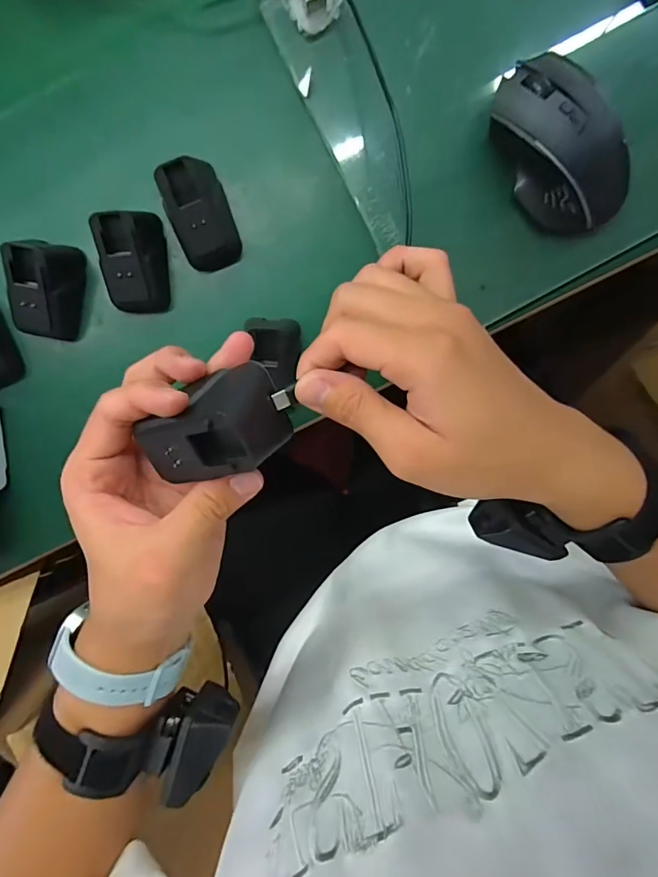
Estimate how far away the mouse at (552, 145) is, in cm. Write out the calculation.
Endpoints: (529, 59), (592, 230)
Real span ≈ 12.7 cm
Apparent span = √((592 − 529)² + (230 − 59)²) = 182 px
Focal length ≈ 450 px
Distance = focal length × real span / apparent span = 450 × 12.7 / 182 = 31.4 cm
